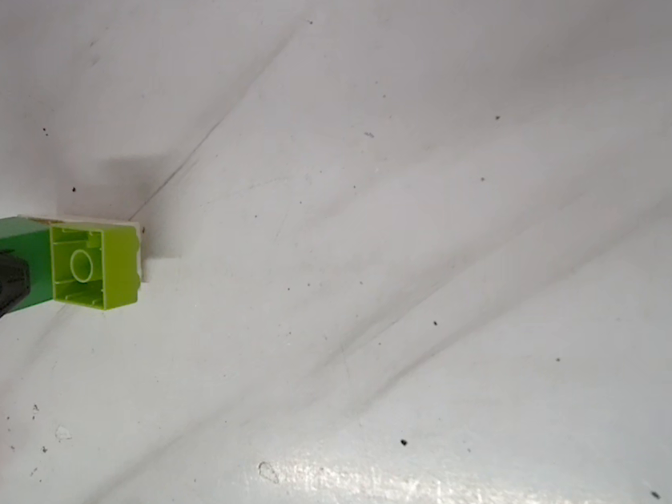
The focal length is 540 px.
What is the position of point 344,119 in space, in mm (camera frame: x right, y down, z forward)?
(2, -46, 213)

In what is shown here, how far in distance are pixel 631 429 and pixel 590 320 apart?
0.120ft

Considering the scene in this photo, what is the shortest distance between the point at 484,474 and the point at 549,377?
43 mm

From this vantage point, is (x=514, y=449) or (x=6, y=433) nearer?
(x=514, y=449)

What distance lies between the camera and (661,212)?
0.18 meters

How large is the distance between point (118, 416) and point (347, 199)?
6.67 inches

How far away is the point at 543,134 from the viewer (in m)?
0.19

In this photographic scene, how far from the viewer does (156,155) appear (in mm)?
250

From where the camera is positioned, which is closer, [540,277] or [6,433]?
[540,277]

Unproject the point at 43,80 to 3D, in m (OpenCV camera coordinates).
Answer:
(-0.151, -0.081, 0.275)

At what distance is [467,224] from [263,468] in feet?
0.45

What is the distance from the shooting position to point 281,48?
0.726 feet

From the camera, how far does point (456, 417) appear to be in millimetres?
205

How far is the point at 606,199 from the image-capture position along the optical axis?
18.2 cm

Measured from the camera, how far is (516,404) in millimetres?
196

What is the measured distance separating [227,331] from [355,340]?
0.06 m

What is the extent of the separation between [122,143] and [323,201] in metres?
0.11

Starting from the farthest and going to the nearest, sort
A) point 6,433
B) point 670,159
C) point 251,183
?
point 6,433, point 251,183, point 670,159

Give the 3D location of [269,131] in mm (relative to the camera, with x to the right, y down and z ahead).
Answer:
(-28, -45, 226)

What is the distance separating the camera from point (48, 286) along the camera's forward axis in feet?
0.74

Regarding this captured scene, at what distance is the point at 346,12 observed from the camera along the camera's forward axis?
21.0cm

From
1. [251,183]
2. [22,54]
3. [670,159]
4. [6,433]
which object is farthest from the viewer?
[6,433]

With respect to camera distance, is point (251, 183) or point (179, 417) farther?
point (179, 417)
